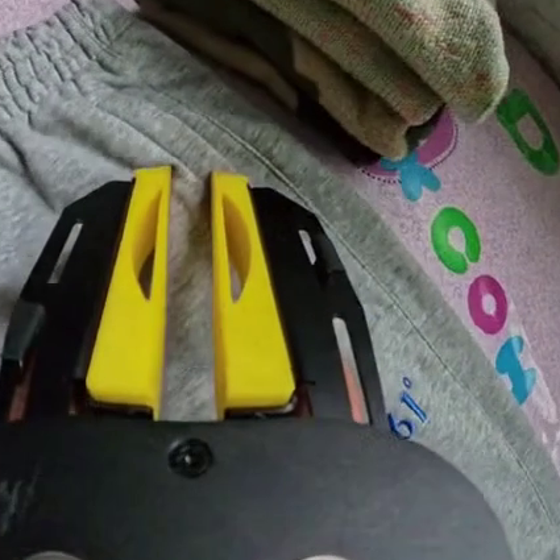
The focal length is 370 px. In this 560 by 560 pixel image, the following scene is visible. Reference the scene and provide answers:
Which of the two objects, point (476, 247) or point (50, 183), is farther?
point (476, 247)

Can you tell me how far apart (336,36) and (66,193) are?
0.523 ft

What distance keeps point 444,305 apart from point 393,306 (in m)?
0.039

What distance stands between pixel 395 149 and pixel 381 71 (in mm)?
46

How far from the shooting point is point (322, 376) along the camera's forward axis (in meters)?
0.073

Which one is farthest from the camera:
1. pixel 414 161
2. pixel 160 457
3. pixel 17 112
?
pixel 414 161

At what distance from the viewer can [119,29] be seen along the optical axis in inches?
6.89

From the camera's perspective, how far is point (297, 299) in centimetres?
8.4

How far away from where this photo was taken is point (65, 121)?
158mm

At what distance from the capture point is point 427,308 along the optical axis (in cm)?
21.5

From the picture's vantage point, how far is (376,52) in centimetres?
16.2

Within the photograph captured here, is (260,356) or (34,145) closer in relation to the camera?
(260,356)

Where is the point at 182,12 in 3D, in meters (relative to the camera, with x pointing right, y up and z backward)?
(-0.056, 0.166, -0.184)

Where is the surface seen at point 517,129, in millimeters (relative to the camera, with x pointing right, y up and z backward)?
(237, 123, -307)

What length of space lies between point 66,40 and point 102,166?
0.310ft

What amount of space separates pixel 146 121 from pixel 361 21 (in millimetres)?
124

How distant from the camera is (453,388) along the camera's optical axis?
21.6 cm

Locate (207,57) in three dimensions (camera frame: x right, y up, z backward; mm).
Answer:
(-43, 142, -205)

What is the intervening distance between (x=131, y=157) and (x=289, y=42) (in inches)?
4.30

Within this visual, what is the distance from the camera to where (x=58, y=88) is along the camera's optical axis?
0.160 metres

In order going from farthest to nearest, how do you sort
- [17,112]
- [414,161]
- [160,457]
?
[414,161] → [17,112] → [160,457]

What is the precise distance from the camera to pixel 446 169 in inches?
10.23

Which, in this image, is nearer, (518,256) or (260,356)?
(260,356)
